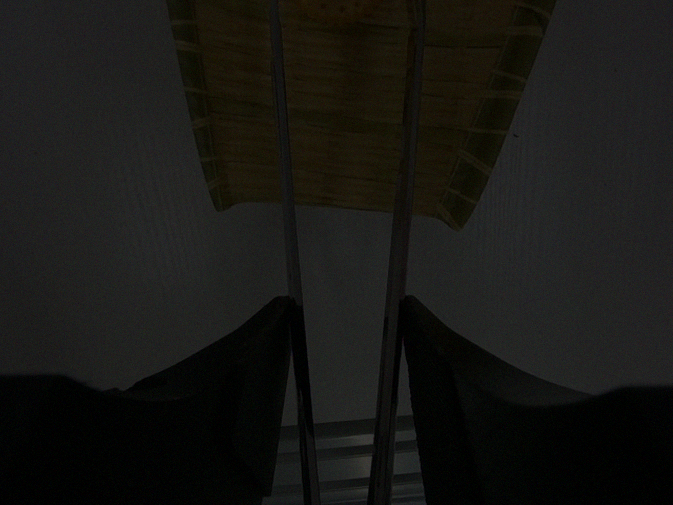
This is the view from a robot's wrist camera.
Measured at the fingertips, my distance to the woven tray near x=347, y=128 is 0.10 metres.
